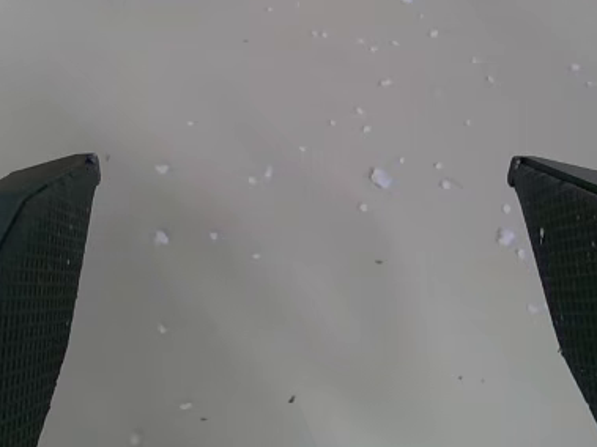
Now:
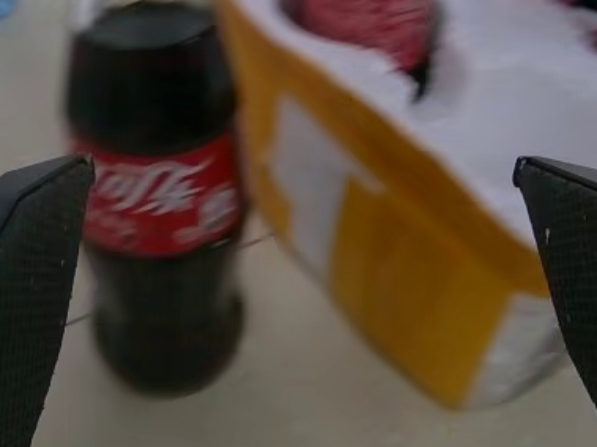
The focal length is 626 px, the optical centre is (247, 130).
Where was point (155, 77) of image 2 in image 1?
out of view
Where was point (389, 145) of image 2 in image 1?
out of view
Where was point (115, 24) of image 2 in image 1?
out of view
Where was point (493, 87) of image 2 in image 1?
out of view
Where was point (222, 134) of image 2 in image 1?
out of view
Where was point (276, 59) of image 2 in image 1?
out of view
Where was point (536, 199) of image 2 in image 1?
on the gripper
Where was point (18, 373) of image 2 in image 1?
on the gripper
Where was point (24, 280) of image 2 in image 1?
on the gripper
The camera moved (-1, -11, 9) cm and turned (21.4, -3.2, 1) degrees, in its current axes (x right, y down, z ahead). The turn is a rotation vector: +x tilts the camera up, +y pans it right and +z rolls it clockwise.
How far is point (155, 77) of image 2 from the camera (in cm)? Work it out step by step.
Match in image 1: out of view, so can't triangulate
Depth by eye ≈ 15.2 cm
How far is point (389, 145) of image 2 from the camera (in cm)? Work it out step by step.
Match in image 1: out of view, so can't triangulate
Depth by eye ≈ 17.8 cm
